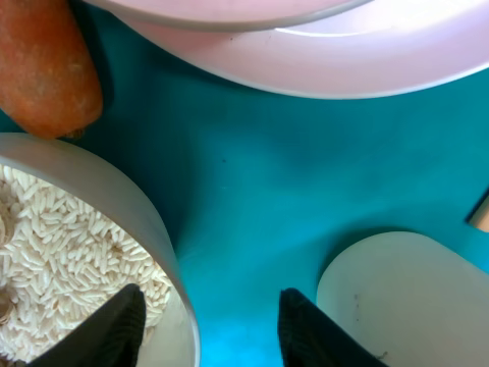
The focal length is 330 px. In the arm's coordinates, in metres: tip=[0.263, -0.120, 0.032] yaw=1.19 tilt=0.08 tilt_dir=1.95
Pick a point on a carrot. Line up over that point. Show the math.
Carrot: at (18, 35)
Spot straight below the gripper: (205, 233)
Offset right in the image ≈ -0.042 m
Offset up in the image ≈ 0.070 m
Image right, in the arm's axes = (cos(yaw), sin(yaw)) = (cos(1.19), sin(1.19)) = (0.372, 0.928)
Image up, in the arm's axes = (-sin(yaw), cos(yaw)) = (-0.928, 0.372)
Move = offset right × image right + offset up × image up = -0.042 × (0.372, 0.928) + 0.070 × (-0.928, 0.372) = (-0.081, -0.013) m
Target = tip + move = (0.263, -0.120) + (-0.081, -0.013) = (0.182, -0.133) m
Distance to move = √((-0.081)² + (-0.013)²) = 0.082 m
Lined up to begin with (within 0.02 m)? 0.082 ≥ 0.02, so no
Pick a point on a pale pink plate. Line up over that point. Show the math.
Pale pink plate: at (398, 46)
Spot straight below the gripper: (205, 233)
Offset right in the image ≈ 0.055 m
Offset up in the image ≈ 0.068 m
Image right, in the arm's axes = (cos(yaw), sin(yaw)) = (cos(1.19), sin(1.19)) = (0.372, 0.928)
Image up, in the arm's axes = (-sin(yaw), cos(yaw)) = (-0.928, 0.372)
Move = offset right × image right + offset up × image up = 0.055 × (0.372, 0.928) + 0.068 × (-0.928, 0.372) = (-0.043, 0.076) m
Target = tip + move = (0.263, -0.120) + (-0.043, 0.076) = (0.220, -0.044) m
Distance to move = √((-0.043)² + 0.076²) = 0.087 m
Lined up to begin with (within 0.02 m)? 0.087 ≥ 0.02, so no
